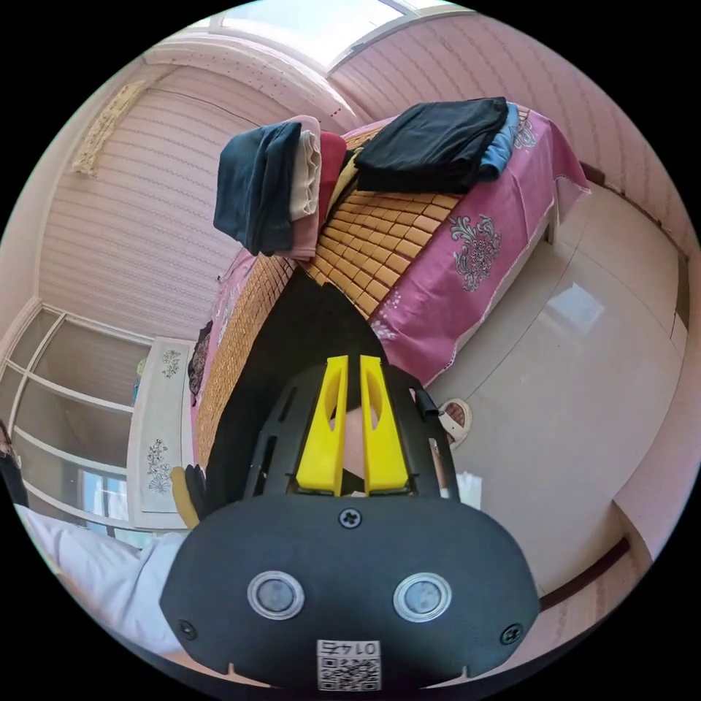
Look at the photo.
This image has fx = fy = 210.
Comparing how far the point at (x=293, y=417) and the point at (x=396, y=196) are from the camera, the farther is the point at (x=396, y=196).
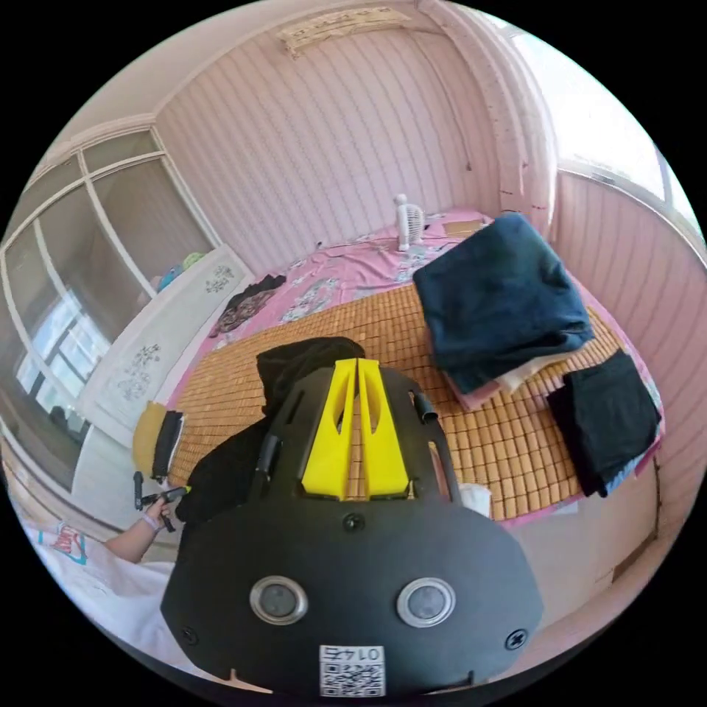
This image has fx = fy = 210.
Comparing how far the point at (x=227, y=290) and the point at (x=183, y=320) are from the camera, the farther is the point at (x=227, y=290).
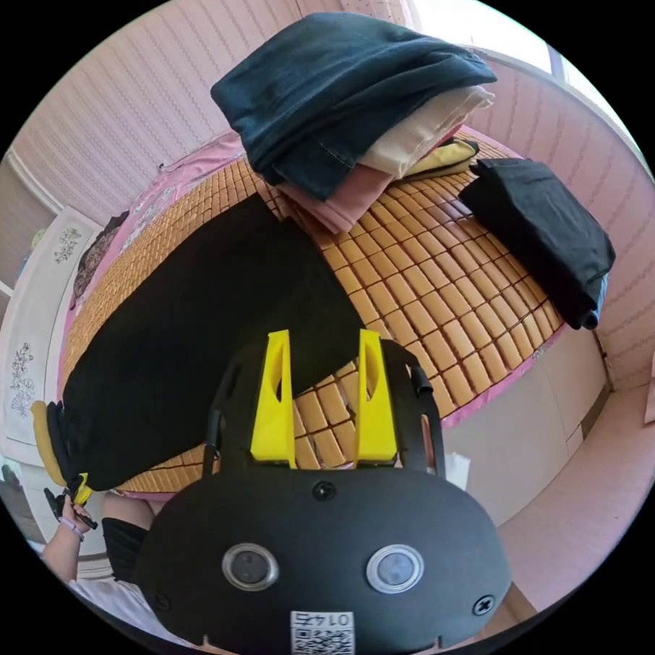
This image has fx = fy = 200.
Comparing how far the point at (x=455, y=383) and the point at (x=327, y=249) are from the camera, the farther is the point at (x=327, y=249).
